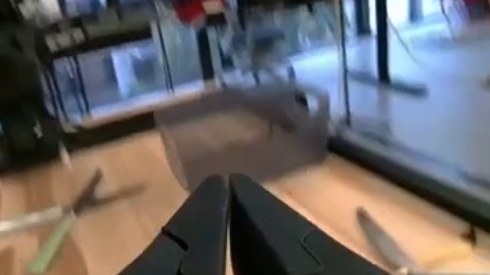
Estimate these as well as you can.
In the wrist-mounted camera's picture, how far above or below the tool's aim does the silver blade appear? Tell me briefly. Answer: Go 181 millimeters down.
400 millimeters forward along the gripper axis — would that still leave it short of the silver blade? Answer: No.
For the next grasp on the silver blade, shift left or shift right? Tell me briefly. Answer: Right, no doubt.
